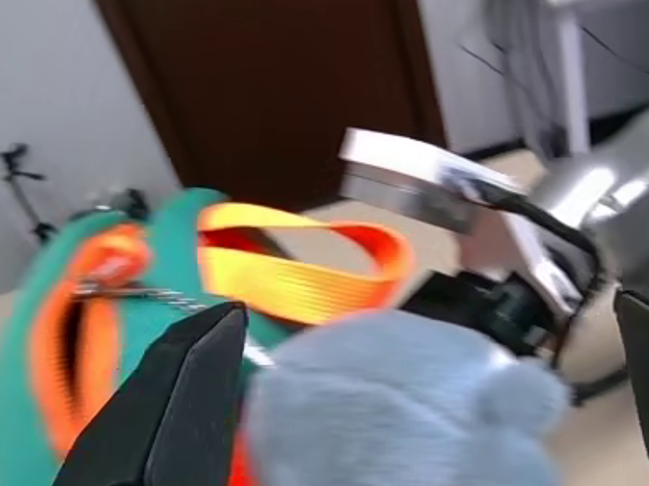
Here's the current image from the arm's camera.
- Pixel <402, 340> closer than 10 cm to the lens?
[A] No [B] Yes
- A
- Depth estimate for pixel <39, 204>, please.
[A] 448.8 cm [B] 258.5 cm
- B
- What's the spatial distance between pixel <611, 203> and pixel <39, 204>?
[A] 167.9 cm [B] 108.6 cm [C] 259.5 cm
- C
- camera to pixel <623, 244> distance pls
[A] 29.2 cm [B] 55.9 cm
- A
- Say which is nearer to the lens: pixel <180, 291> or pixel <611, 203>.
[A] pixel <180, 291> [B] pixel <611, 203>
- A
- What's the range from the camera to pixel <165, 65>?
[A] 396.9 cm [B] 236.4 cm
- B
- How much distance lies between pixel <623, 244> and pixel <180, 291>, point to point?
[A] 36.5 cm [B] 20.3 cm [C] 65.6 cm
- B
- Pixel <165, 65> and pixel <402, 340>: distance?
[A] 72.1 cm [B] 40.0 cm [C] 234.9 cm [D] 130.2 cm
- C
